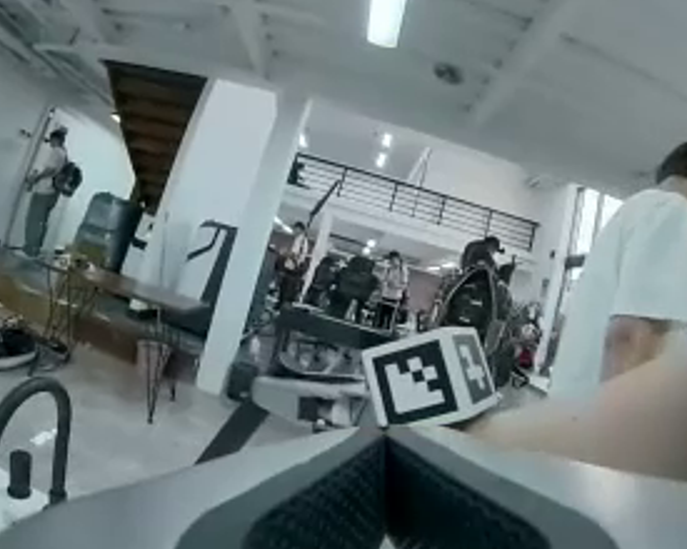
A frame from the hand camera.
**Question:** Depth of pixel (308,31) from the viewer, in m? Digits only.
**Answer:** 2.65

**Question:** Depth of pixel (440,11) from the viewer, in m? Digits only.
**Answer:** 2.01

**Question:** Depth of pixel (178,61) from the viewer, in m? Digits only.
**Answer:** 3.13

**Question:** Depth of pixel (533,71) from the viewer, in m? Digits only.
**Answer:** 2.25

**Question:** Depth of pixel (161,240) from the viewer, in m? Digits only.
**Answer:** 3.33

